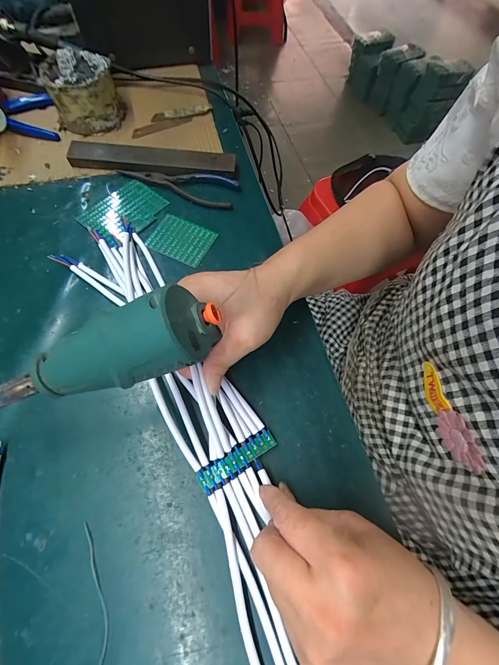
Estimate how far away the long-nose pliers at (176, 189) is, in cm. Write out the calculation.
Edge pixels: (129, 177), (230, 203)
Physical span across the view ≈ 13.1 cm
Span in the image = sqrt((230 - 129)^2 + (203 - 177)^2) = 104 px
Focal length ≈ 300 px
Distance = focal length * physical span / span in the image = 300 * 13.1 / 104 = 37.8 cm
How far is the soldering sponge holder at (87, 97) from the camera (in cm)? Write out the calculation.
Edge pixels: (66, 46), (99, 134)
Physical span across the view ≈ 12.2 cm
Span in the image = sqrt((99 - 66)^2 + (134 - 46)^2) = 94 px
Distance = focal length * physical span / span in the image = 300 * 12.2 / 94 = 38.9 cm
